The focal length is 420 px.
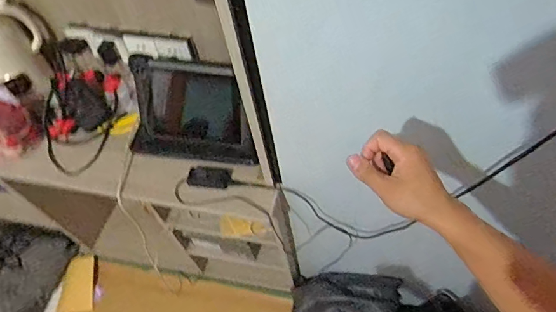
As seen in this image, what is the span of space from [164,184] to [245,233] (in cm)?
31.1

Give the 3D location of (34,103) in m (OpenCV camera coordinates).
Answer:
(-0.662, -0.142, 1.229)

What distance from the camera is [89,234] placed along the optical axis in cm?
174.0

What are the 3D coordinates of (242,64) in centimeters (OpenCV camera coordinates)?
(-5.7, -15.1, 70.9)

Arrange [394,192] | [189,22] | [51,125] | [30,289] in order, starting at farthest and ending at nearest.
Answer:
[30,289], [51,125], [189,22], [394,192]

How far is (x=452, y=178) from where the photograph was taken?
0.860 meters

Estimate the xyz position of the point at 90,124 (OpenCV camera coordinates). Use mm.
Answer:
(-500, -83, 1191)

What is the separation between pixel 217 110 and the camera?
1.017m

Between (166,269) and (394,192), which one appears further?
(166,269)

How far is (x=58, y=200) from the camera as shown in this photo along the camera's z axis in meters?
1.679

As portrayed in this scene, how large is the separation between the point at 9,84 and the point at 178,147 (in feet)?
1.633

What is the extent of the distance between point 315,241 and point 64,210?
97.4 cm

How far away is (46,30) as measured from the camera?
1.230 m

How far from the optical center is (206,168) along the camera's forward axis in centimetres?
106.4

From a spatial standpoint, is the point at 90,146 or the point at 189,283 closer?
the point at 90,146

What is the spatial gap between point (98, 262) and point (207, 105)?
1060 mm

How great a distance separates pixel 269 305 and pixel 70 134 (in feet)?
3.178

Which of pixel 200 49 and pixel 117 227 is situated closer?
pixel 200 49

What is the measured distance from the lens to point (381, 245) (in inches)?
54.90

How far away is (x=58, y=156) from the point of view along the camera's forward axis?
3.812ft

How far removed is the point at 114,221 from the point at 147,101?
88.3 centimetres

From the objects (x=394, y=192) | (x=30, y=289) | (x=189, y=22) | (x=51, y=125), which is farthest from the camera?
(x=30, y=289)

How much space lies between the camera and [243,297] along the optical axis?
1694mm
